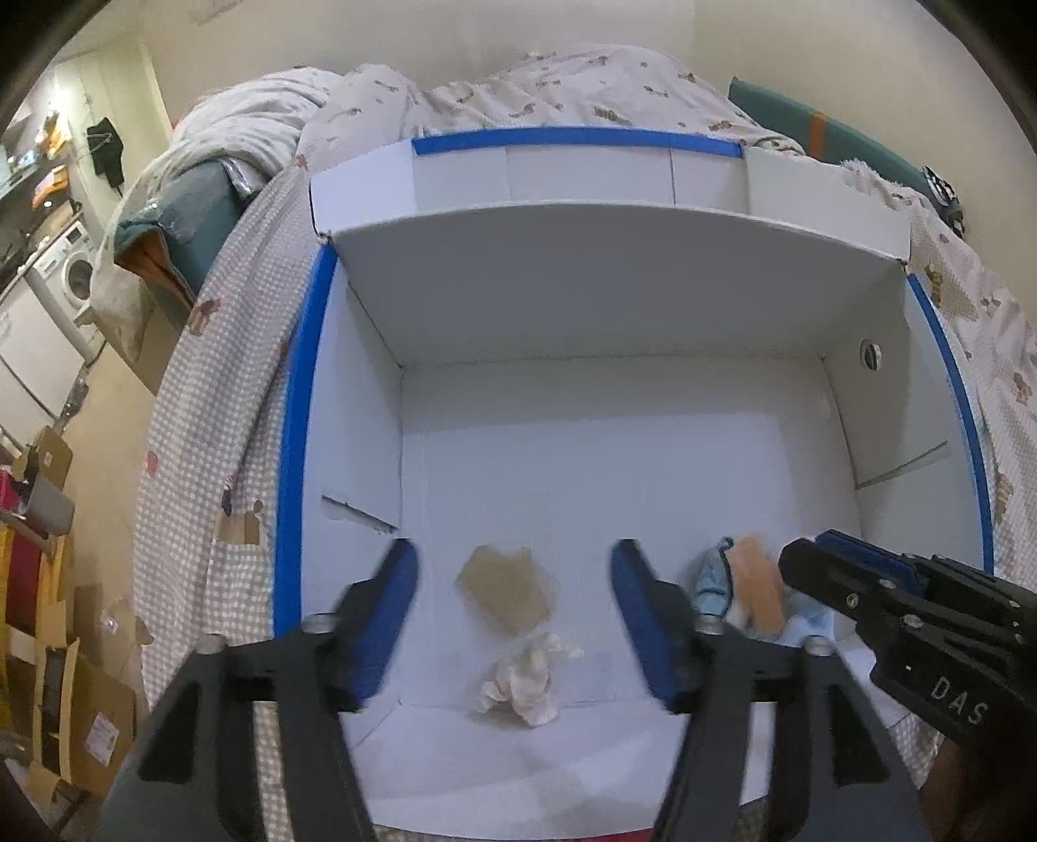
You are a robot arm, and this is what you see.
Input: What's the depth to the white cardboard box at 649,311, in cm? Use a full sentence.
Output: The estimated depth of the white cardboard box at 649,311 from the camera is 21.2 cm.
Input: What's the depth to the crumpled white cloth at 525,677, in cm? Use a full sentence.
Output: The estimated depth of the crumpled white cloth at 525,677 from the camera is 15.9 cm.
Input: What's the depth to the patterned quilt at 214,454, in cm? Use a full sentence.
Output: The estimated depth of the patterned quilt at 214,454 from the camera is 25.9 cm.
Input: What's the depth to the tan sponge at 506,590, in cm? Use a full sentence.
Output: The estimated depth of the tan sponge at 506,590 from the camera is 20.7 cm.
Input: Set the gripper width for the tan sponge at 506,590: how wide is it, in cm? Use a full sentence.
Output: Measured across, the tan sponge at 506,590 comes to 4.5 cm.
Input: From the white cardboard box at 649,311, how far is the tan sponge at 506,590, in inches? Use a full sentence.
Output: Taking depth into account, the white cardboard box at 649,311 and the tan sponge at 506,590 are 6.9 in apart.
